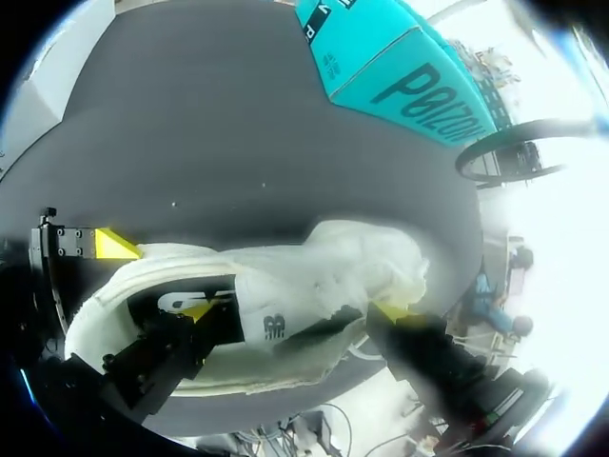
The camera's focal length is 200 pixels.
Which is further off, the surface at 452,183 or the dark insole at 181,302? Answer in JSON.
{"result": "surface at 452,183"}
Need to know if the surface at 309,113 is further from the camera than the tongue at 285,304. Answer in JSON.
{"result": true}
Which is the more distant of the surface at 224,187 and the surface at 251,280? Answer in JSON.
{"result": "surface at 224,187"}
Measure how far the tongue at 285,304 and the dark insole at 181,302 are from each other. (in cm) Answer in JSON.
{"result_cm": 7.1}
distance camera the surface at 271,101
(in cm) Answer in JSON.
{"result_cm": 18.5}
